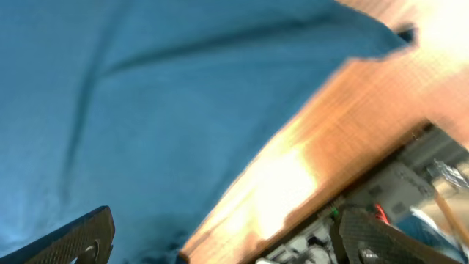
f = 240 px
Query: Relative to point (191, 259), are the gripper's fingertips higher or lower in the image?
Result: higher
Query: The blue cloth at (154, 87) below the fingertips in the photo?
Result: no
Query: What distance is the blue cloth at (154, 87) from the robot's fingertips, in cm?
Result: 23.6 cm
